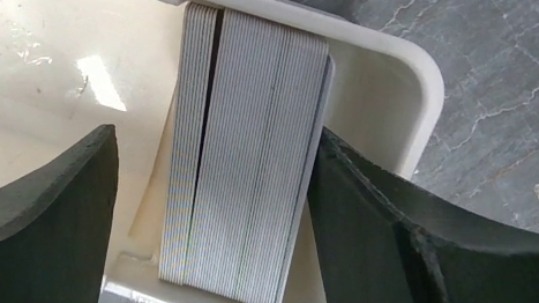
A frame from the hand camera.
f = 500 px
[INFO] the white rectangular plastic tray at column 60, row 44 depth along approach from fingertips: 5 cm
[INFO] L/R of the white rectangular plastic tray w.r.t. gripper: left
